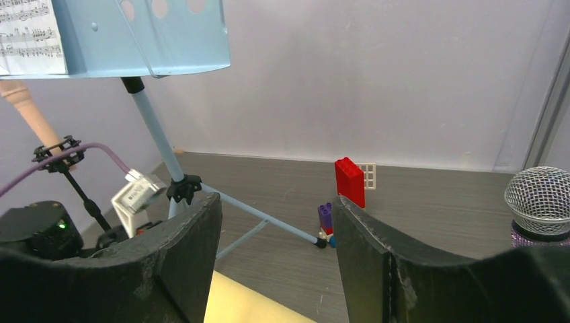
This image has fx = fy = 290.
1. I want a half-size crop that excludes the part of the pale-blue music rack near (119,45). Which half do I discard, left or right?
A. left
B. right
A
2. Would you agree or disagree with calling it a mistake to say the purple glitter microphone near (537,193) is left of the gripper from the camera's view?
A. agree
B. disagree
A
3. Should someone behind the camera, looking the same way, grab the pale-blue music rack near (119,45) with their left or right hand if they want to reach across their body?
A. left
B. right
B
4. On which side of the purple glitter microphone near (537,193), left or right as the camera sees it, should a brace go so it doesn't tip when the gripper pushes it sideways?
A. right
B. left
A
